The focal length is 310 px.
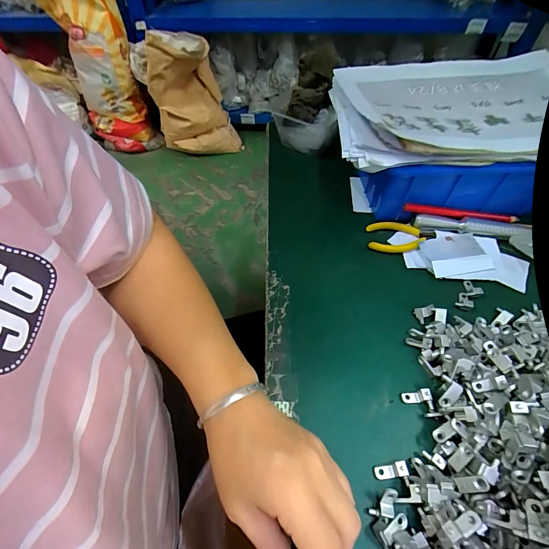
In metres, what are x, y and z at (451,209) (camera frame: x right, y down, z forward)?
(0.222, -0.081, 0.383)

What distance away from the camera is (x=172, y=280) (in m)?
0.260

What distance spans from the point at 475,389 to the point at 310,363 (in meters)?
0.137

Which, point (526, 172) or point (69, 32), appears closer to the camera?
point (526, 172)

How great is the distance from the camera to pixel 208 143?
176.1 centimetres

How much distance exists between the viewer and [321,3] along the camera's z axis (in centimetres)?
171.8

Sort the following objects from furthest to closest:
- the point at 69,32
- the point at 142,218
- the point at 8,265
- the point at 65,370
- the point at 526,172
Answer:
the point at 69,32 > the point at 526,172 > the point at 142,218 > the point at 65,370 > the point at 8,265

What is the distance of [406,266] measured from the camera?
0.359 metres

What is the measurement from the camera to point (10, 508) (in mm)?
141

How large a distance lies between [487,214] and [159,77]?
5.859ft

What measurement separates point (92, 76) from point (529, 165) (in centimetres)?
217.4

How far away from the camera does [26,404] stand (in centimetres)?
14.1

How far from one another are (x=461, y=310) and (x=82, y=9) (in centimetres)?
221.3

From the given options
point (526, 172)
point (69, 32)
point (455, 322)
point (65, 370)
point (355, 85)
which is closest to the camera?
point (65, 370)

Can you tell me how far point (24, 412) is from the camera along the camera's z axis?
0.456ft

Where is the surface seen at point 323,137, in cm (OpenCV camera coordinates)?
(7.3, -20.4, 45.6)

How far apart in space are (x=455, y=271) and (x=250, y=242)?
41.28 inches

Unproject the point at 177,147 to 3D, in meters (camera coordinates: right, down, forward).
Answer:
(-0.581, -0.764, 1.836)

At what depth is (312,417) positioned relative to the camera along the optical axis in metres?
0.264

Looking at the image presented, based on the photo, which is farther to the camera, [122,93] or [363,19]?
[122,93]

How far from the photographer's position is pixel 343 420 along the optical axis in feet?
0.863

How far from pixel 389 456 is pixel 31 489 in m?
0.236

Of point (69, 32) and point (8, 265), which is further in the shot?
point (69, 32)
